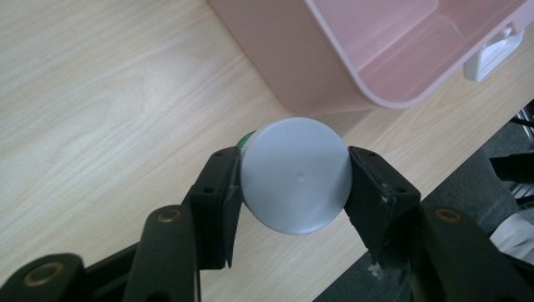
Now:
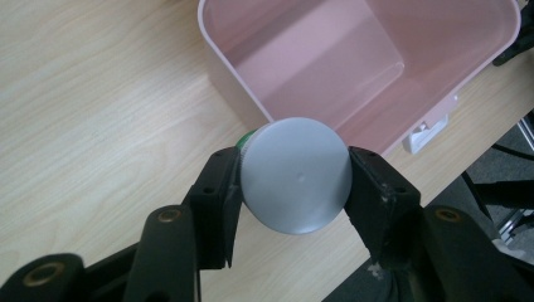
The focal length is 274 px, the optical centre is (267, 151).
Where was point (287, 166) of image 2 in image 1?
moved
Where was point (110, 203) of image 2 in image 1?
[68, 152]
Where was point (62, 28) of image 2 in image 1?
out of view
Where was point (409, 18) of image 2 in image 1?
out of view
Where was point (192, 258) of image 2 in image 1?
on the gripper
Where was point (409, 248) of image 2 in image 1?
on the gripper
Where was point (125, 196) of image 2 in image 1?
[89, 145]
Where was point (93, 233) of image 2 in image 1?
[46, 192]
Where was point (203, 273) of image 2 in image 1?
hidden
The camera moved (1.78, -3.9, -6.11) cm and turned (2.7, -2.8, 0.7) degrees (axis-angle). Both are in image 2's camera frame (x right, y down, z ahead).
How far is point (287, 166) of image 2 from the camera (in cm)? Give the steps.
Same point in image 1: it moved, so can't triangulate
Depth by eye ≈ 9.3 cm
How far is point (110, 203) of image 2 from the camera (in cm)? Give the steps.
Same point in image 1: (68, 152)
Lens distortion: small
Corrected for the turn = (68, 152) rotated by (-2.7, 2.8, -0.7) degrees = (88, 167)
Parallax in y = 167 - 203 = -36 px
Pixels from centre = 167 - 151 = 16 px
Depth = (focal length · move down - pixels from centre · move ahead) / parallax = (274 · (-3.9) - 16 · (-6.11)) / (-36) = (-1068.6 - (-97.76)) / (-36) = -970.84 / (-36) = 27.0 cm
